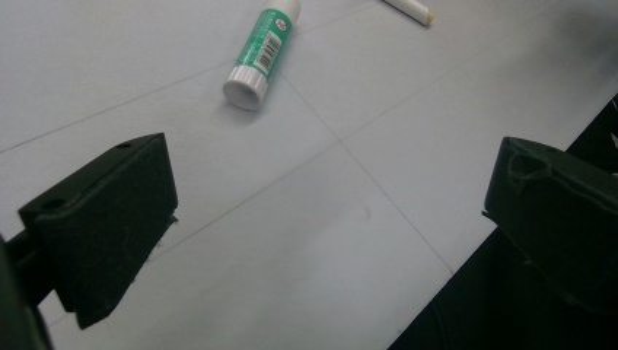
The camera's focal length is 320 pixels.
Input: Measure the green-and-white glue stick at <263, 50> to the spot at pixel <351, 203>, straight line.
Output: Around 11.1 centimetres.
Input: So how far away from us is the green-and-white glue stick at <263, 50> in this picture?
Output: I'd say 20.0 centimetres.
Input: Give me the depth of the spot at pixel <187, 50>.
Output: The depth is 21.8 centimetres.
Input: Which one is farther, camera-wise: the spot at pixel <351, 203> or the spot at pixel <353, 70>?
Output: The spot at pixel <353, 70> is further.
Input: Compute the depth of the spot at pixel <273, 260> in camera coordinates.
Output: Somewhere near 17.0 centimetres.
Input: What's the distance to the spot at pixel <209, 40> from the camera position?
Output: Roughly 22.6 centimetres.
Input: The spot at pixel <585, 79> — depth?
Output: Roughly 30.5 centimetres from the viewpoint.
